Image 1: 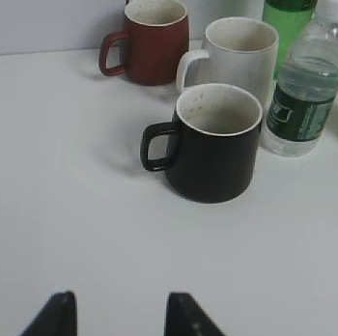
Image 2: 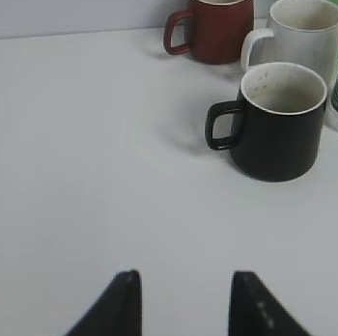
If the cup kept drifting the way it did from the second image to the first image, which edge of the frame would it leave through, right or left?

Left

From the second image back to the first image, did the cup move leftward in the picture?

Yes

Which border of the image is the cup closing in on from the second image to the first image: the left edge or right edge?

Left edge

